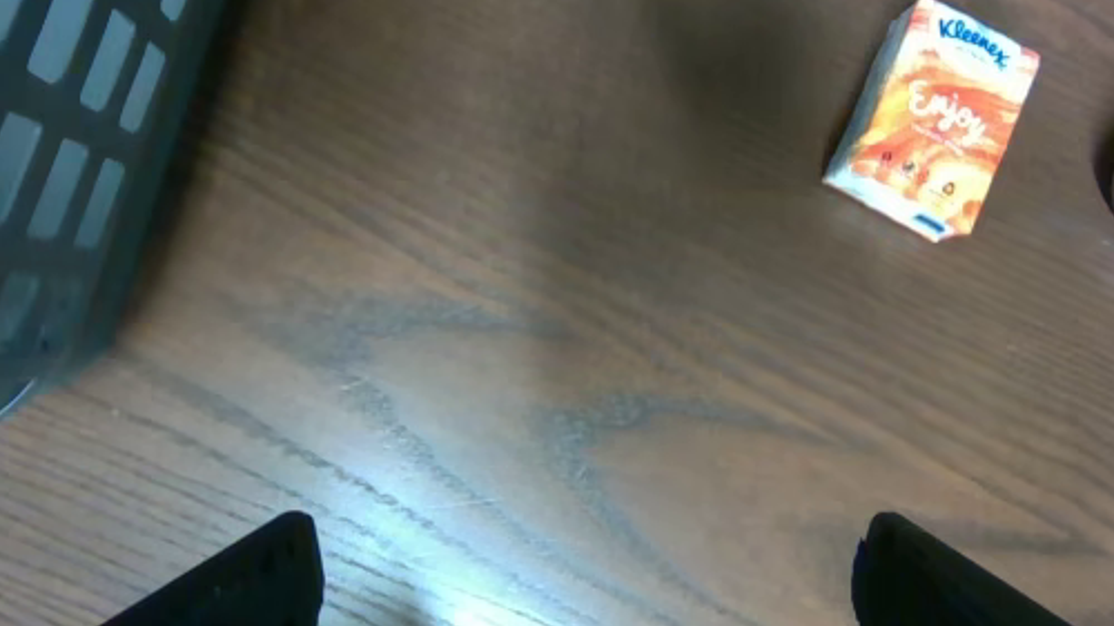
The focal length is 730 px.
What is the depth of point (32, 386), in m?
0.208
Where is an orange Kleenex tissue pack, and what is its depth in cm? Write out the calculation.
Location: (952, 72)
Edge pixels: (892, 218), (977, 22)
Apparent size = √((977 - 892)² + (218 - 22)²) = 214 px
True size ≈ 7.5 cm
Depth = focal length × true size / apparent size = 730 × 7.5 / 214 = 25.6 cm
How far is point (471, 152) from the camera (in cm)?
26.8
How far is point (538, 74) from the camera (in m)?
0.272
